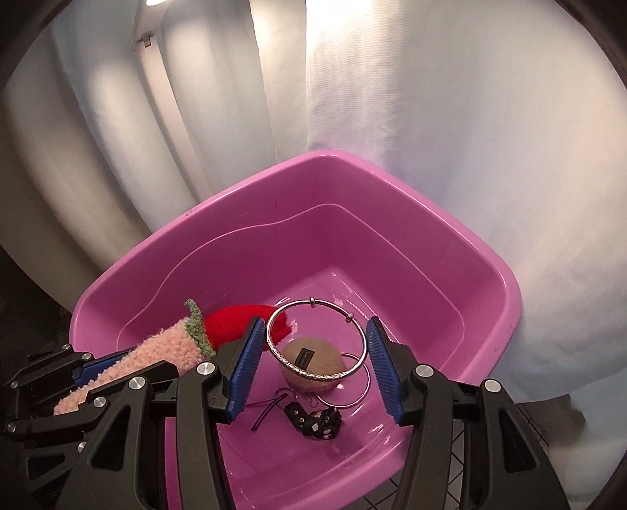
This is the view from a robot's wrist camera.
From the lens, the spot at pixel <296, 427> is about 237 millimetres away.
The image puts the spot at pixel <308, 113> at a depth of 215 millimetres.
In terms of distance to the camera, between the spot at pixel <239, 383> and the spot at pixel <478, 111> the larger belongs to the spot at pixel <478, 111>.
Measured from the camera, the spot at pixel <168, 207> is 341 millimetres away.
The z-distance from the camera to the spot at pixel <135, 290> is 207 millimetres.
From where the picture was taken, the spot at pixel <314, 201> is about 279 millimetres away.
